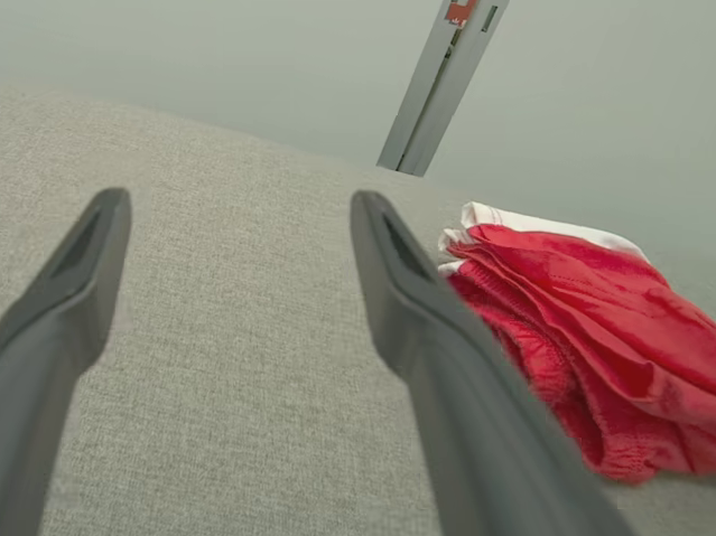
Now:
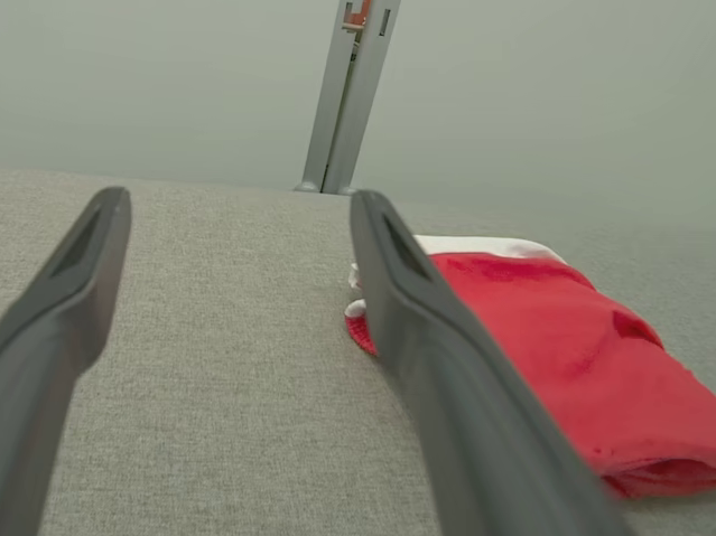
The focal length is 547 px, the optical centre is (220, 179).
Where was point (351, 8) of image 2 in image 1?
[457, 0]
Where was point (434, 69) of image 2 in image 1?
[532, 74]
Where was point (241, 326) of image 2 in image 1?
[327, 267]
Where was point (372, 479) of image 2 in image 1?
hidden
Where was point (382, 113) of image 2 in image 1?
[471, 110]
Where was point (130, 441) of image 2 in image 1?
[225, 339]
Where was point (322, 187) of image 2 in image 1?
[395, 175]
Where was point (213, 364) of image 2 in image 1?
[300, 293]
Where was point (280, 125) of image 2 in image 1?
[366, 107]
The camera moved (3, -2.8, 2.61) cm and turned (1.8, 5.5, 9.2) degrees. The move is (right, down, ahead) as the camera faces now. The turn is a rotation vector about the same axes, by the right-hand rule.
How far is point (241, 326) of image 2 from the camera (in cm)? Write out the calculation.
In image 1: (327, 267)
Lens distortion: small
With the camera's turn undone = (327, 267) rotated by (-1.8, -5.5, -9.2) degrees = (288, 269)
Parallax in y = 269 − 326 = -57 px
Pixels from centre = 269 − 179 = 90 px
Depth = (focal length × move down − pixels from centre × move ahead) ÷ parallax = (547 × (-2.8) − 90 × 2.61) ÷ (-57) = (-1531.6 − 234.9) ÷ (-57) = -1766.5 ÷ (-57) = 31.0 cm
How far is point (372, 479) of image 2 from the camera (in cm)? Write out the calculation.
In image 1: hidden, so can't triangulate
Depth by eye ≈ 23.7 cm
